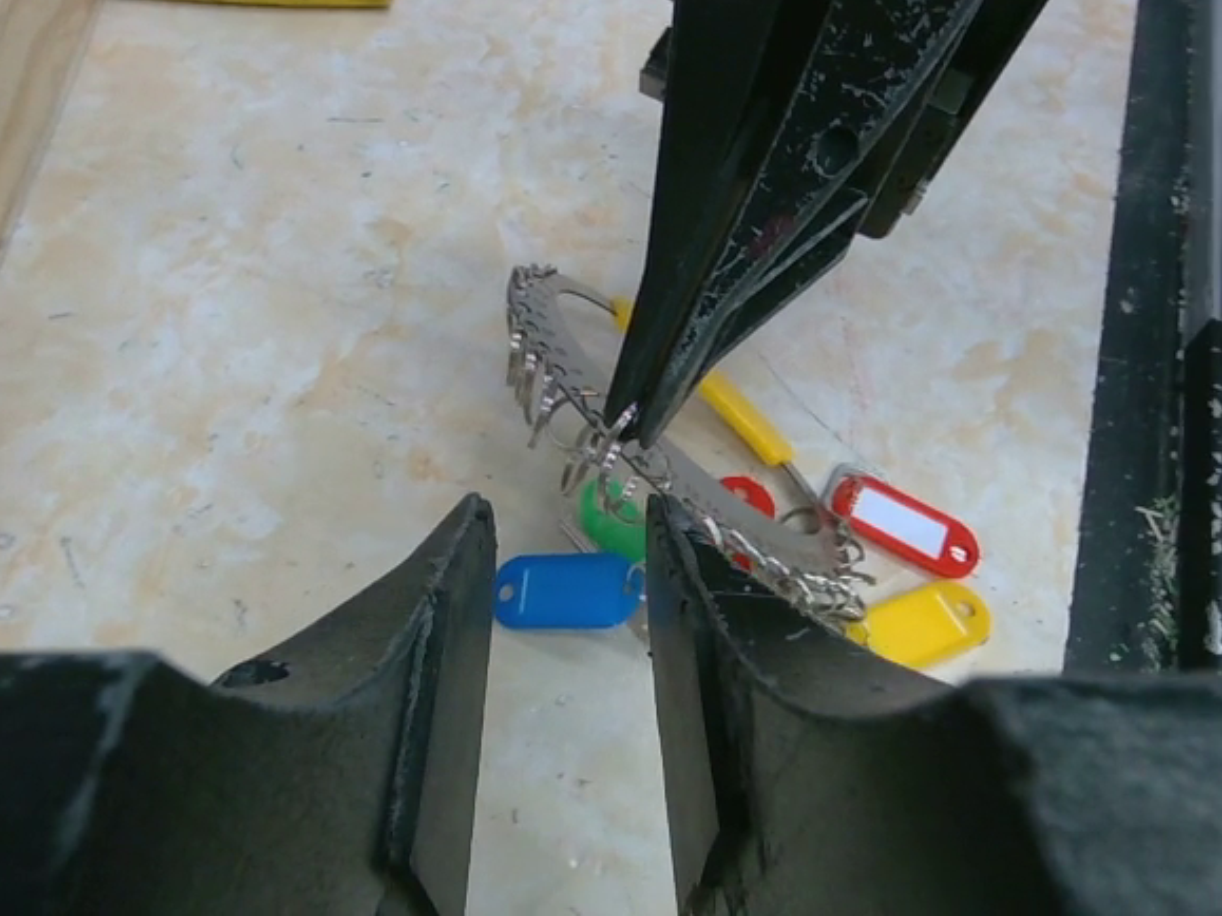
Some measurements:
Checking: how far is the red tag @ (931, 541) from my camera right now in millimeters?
264 millimetres.

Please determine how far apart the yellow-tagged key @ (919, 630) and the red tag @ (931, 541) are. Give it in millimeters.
32 millimetres.

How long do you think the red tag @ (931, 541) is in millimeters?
50 millimetres.

